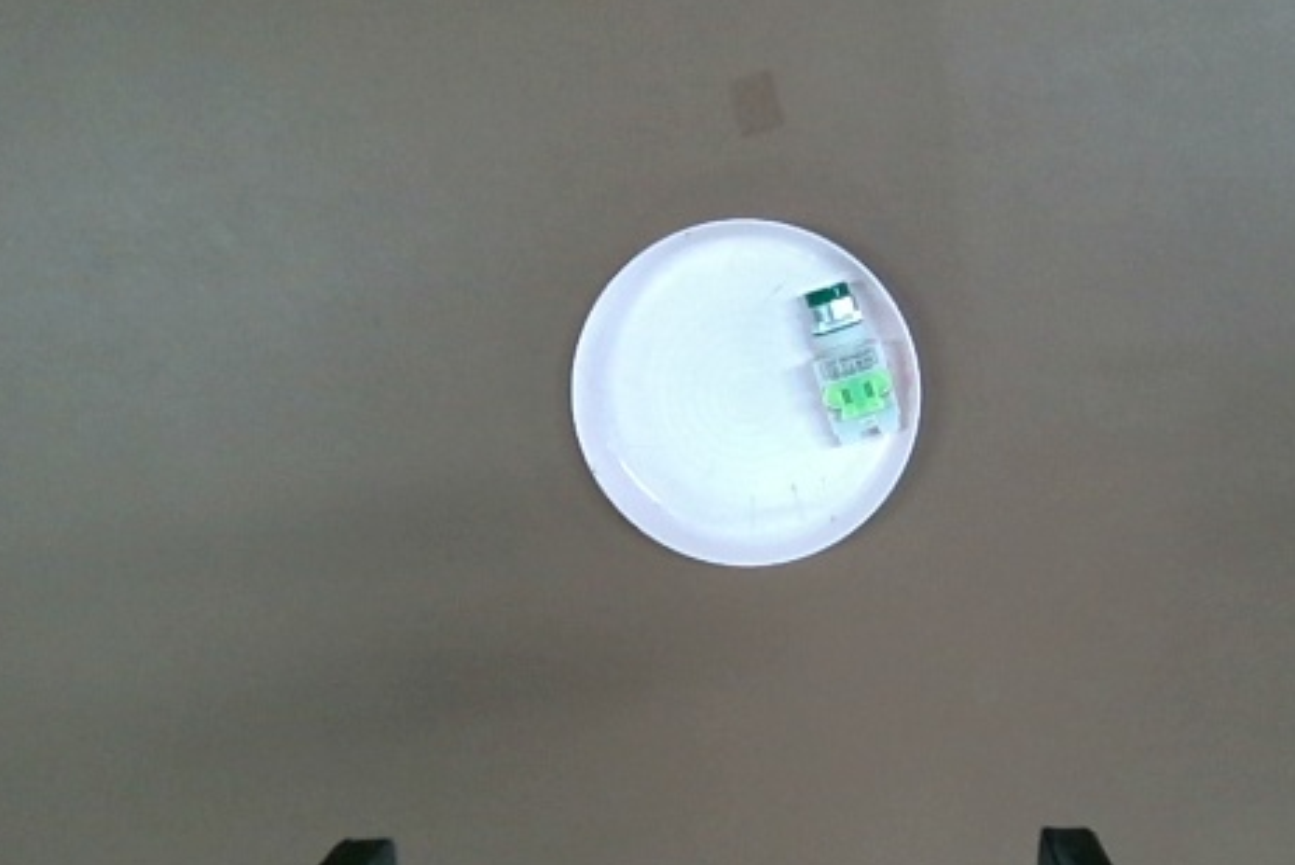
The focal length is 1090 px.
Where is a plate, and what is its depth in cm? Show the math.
Pixel: (703, 432)
Endpoints: (571, 391), (918, 391)
Size in the image = 918 - 571 = 347 px
Physical size ~ 18.4 cm
Depth = focal length * physical size / size in the image = 1090 * 18.4 / 347 = 57.8 cm
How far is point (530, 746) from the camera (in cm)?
62.4
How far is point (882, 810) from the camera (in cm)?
62.5
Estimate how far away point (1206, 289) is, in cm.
57.4
